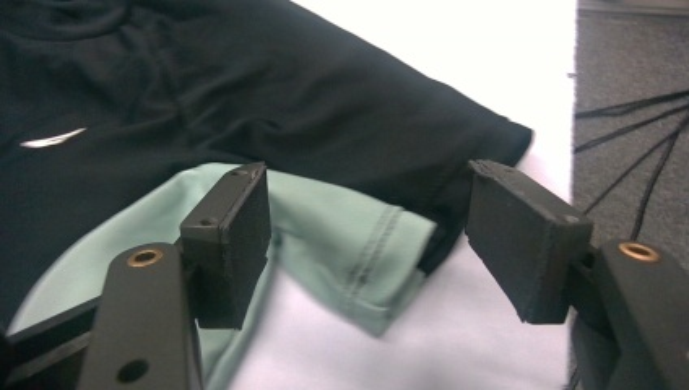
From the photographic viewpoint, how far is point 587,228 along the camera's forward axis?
70mm

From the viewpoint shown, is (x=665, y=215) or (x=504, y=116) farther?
(x=665, y=215)

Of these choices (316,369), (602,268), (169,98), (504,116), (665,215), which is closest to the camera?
(602,268)

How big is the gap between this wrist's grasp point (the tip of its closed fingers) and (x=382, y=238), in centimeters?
0.8

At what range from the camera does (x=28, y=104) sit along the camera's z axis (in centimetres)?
18.5

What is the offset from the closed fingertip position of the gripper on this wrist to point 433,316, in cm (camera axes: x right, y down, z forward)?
(2.2, 3.5, 0.9)

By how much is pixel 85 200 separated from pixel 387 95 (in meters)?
0.125

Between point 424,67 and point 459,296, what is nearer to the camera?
point 459,296

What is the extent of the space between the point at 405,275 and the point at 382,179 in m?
0.044

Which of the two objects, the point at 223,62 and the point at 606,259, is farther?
the point at 223,62

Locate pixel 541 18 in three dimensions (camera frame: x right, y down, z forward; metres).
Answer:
(0.093, -0.082, 0.164)

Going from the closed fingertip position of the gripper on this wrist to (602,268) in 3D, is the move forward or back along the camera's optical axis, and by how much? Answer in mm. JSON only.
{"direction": "back", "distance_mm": 48}

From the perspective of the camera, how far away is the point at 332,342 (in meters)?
0.123

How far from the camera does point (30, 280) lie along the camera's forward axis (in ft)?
0.367

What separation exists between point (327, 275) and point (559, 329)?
79 mm

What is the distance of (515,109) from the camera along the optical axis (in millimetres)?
149

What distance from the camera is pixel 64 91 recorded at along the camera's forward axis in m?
0.185

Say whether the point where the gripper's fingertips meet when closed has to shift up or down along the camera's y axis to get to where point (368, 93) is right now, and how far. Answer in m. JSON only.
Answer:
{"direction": "up", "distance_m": 0.052}

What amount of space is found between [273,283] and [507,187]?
90 mm

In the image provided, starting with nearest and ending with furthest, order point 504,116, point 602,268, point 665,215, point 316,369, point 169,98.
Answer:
point 602,268
point 316,369
point 504,116
point 169,98
point 665,215

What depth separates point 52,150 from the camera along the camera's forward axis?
0.461 feet

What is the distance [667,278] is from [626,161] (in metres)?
0.977

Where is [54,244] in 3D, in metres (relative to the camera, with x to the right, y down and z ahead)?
(-0.095, 0.016, 0.115)

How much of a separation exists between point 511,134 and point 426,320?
0.079 m

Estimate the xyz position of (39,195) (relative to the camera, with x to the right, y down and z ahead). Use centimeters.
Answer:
(-10.8, 0.0, 12.4)

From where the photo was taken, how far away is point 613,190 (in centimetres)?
79.9

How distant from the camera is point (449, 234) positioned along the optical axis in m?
0.130
